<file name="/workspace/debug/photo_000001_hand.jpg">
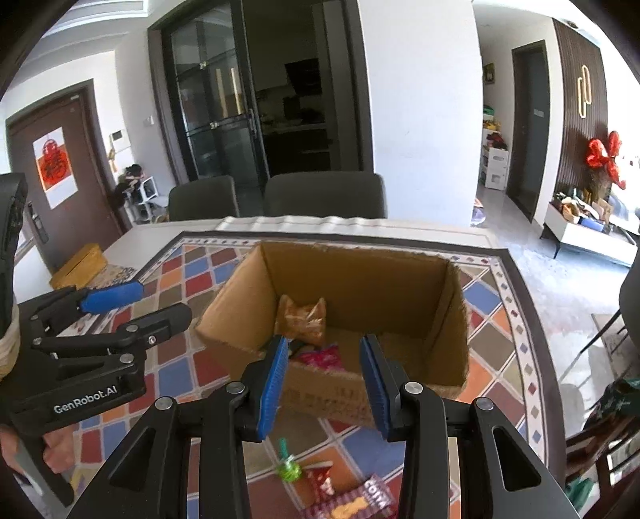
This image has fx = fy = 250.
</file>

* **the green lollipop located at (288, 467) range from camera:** 19.5 cm
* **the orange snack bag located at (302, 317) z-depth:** 32.1 cm
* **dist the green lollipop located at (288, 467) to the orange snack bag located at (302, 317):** 19.0 cm
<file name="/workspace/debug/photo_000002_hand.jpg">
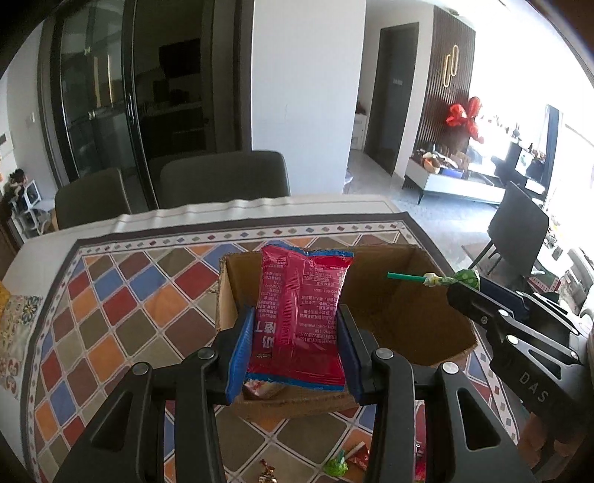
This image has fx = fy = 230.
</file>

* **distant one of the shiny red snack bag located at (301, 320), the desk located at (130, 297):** the desk
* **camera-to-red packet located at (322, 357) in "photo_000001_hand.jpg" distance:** 30.7 cm
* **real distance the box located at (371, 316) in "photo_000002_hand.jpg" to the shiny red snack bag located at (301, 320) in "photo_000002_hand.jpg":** 25.9 cm
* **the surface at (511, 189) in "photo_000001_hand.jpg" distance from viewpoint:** 244.5 cm
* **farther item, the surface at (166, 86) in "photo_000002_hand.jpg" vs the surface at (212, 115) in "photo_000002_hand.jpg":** the surface at (166, 86) in "photo_000002_hand.jpg"
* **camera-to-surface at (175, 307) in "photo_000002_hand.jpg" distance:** 33.7 cm
